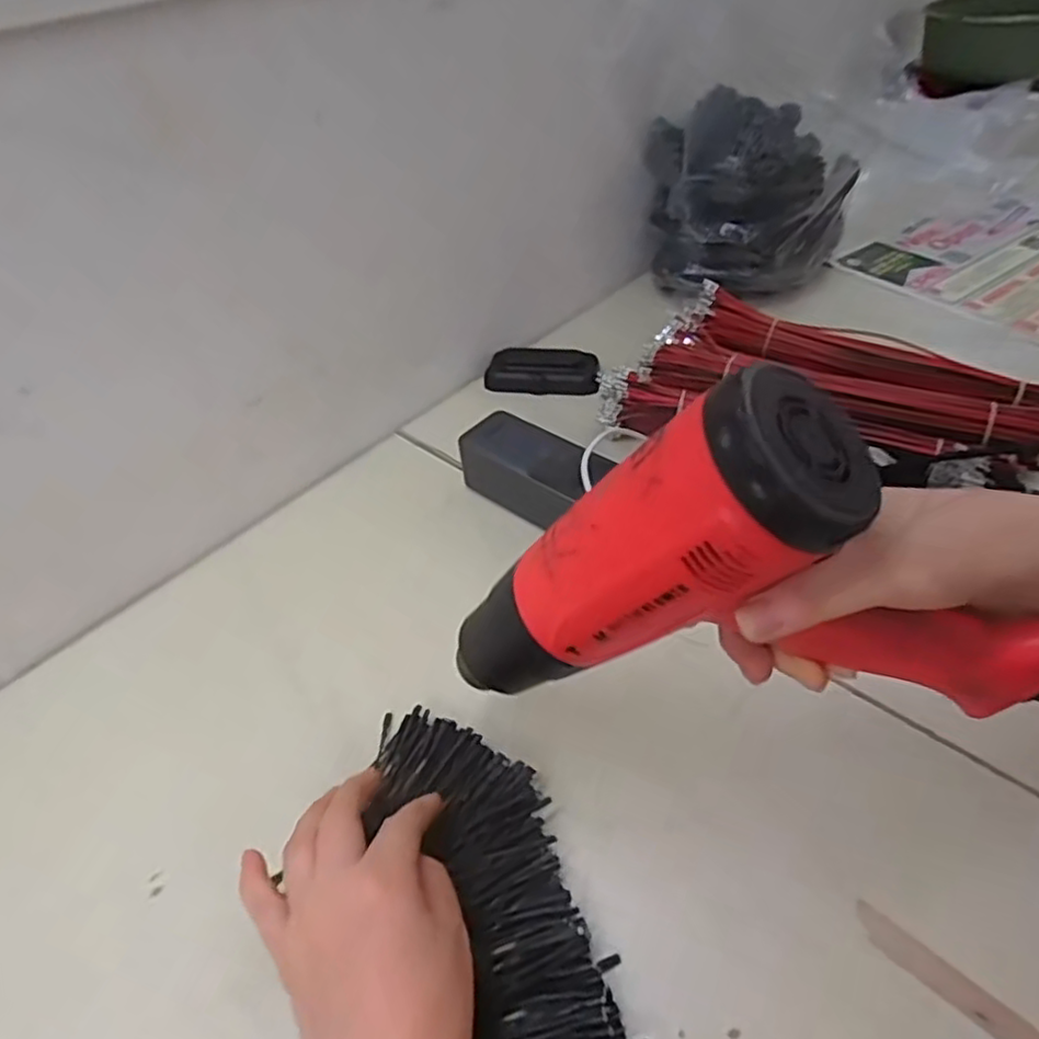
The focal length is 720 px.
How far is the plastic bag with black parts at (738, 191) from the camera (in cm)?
73.8
